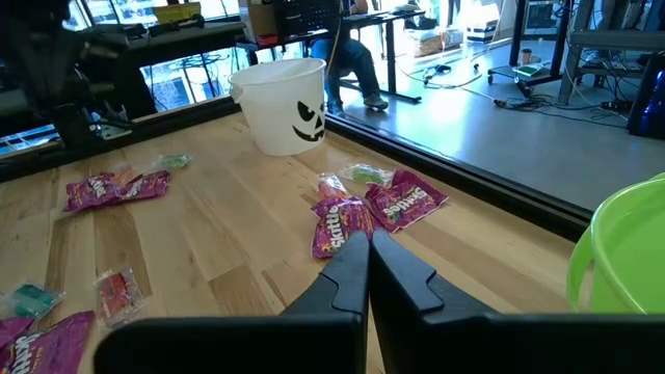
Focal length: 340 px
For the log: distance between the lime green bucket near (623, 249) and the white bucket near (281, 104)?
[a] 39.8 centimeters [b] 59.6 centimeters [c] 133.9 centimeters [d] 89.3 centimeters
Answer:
[a]
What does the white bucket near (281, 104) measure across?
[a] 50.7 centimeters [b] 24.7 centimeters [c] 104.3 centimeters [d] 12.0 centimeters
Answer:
[d]
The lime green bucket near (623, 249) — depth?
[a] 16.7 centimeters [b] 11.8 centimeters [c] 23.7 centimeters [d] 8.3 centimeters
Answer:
[a]
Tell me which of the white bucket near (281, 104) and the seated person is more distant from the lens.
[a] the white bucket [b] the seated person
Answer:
[b]
